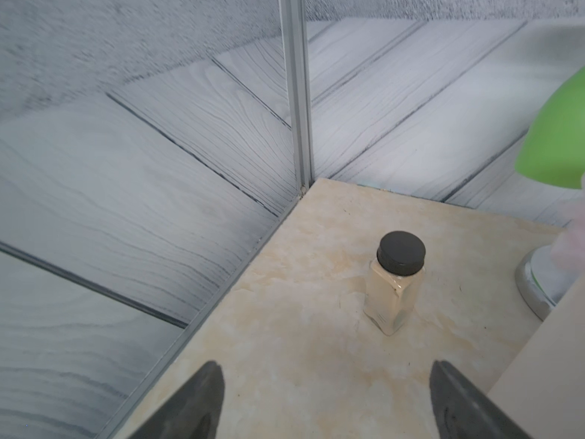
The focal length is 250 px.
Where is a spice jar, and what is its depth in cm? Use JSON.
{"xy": [397, 270], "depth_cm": 22.0}
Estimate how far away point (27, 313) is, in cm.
18.2
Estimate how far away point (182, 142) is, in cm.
27.3
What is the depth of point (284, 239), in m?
0.382
